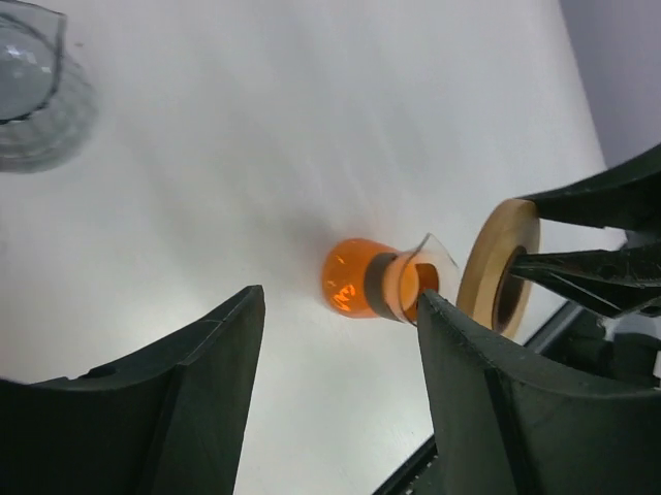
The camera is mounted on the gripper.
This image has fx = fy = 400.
The distance separating the dripper cone at 478,270 and the spot at pixel 572,135 is roughly 0.57 m.
The camera is separated from the dripper cone at 478,270 by 0.22 m.
The distance from the camera to the spot at pixel 572,135 exceeds that to the carafe at 362,278 by 0.27 m.
